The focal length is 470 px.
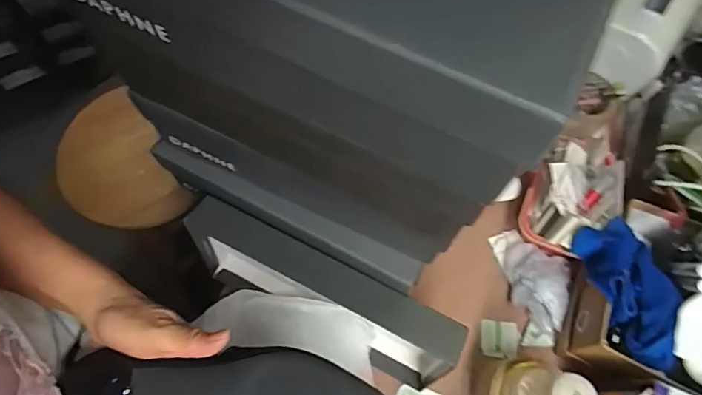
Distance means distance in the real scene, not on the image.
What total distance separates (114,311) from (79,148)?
22.70 inches

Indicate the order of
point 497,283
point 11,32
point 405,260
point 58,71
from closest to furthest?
point 405,260 → point 497,283 → point 11,32 → point 58,71

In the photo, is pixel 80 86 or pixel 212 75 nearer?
pixel 212 75

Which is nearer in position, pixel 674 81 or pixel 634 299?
pixel 634 299

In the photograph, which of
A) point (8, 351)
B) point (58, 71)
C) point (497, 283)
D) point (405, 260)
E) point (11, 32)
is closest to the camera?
point (8, 351)

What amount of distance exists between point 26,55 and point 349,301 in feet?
4.083

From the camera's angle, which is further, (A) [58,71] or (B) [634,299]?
(A) [58,71]

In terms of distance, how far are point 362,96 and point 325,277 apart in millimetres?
276

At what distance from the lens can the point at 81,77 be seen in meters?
1.337

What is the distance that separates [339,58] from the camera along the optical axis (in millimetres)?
202

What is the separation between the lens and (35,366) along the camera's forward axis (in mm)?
317

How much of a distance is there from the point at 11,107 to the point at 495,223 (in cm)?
131.9

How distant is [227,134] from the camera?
1.208 ft

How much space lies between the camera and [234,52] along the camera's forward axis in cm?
24.6

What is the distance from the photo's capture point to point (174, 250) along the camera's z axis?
3.151 feet

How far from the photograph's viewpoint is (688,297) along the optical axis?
49.3 cm

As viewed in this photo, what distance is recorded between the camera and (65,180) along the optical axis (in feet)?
2.539

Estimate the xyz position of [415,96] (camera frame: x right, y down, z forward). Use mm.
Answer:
(28, -44, 200)

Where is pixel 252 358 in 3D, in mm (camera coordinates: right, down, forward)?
(-74, 121, 355)

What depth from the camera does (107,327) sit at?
13.78 inches

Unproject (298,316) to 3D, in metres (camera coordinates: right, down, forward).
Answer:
(-0.062, 0.142, 0.563)

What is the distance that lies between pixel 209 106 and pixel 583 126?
0.571 meters

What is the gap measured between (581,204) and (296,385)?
0.423 meters
